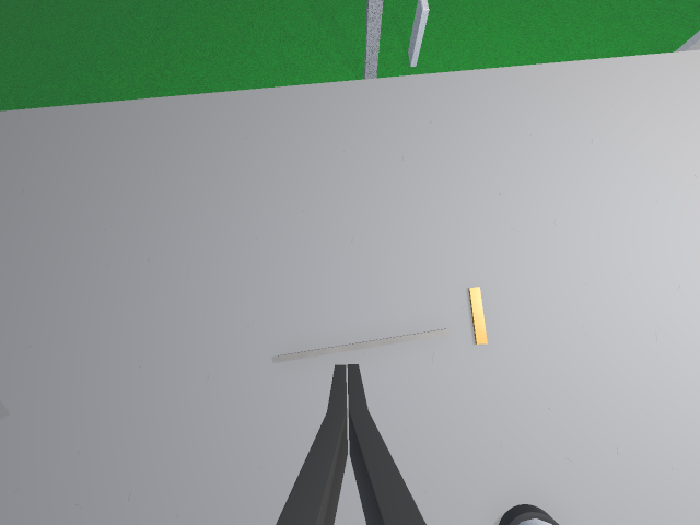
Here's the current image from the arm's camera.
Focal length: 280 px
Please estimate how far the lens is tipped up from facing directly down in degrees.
13
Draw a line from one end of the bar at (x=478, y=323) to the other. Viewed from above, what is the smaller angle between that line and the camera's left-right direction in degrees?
88
